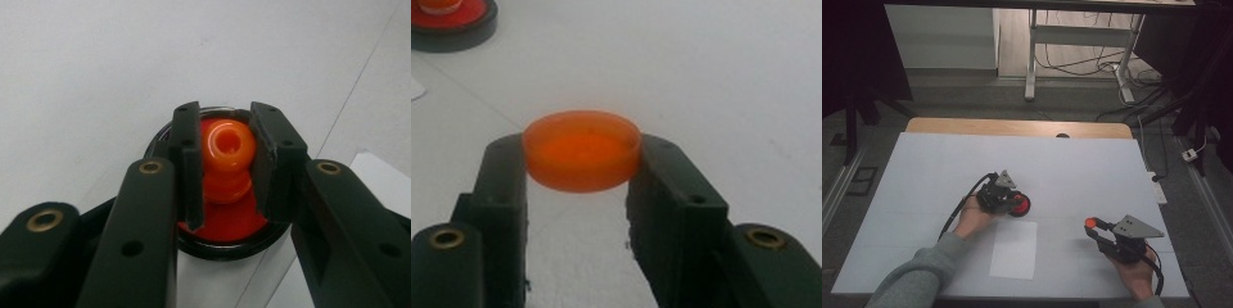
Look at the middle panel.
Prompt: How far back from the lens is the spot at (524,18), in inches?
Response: Around 11.0 inches.

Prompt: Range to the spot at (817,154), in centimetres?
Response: Around 23.0 centimetres.

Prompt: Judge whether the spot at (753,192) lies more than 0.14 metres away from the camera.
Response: Yes.

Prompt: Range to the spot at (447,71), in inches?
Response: The camera is 8.9 inches from the spot at (447,71).

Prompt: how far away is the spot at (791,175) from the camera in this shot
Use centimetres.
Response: It's roughly 21.7 centimetres from the lens.

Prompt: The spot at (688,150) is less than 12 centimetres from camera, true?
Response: No.

